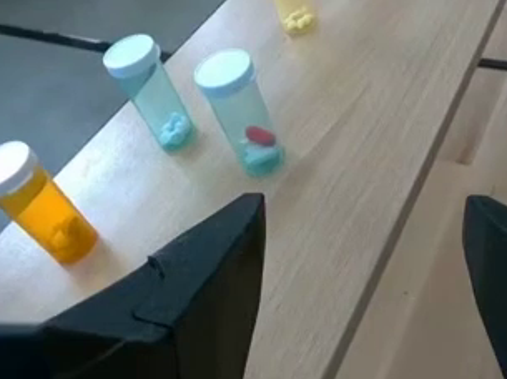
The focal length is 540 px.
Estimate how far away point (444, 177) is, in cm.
43.0
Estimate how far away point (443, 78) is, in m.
0.293
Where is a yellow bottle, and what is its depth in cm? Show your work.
Position in the image: (10, 178)
Edges: (18, 224), (53, 182)
Size in the image = √((53 − 18)² + (224 − 182)²) = 55 px
Real size ≈ 2.4 cm
Depth = focal length × real size / size in the image = 540 × 2.4 / 55 = 23.6 cm
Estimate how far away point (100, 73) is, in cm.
216.5
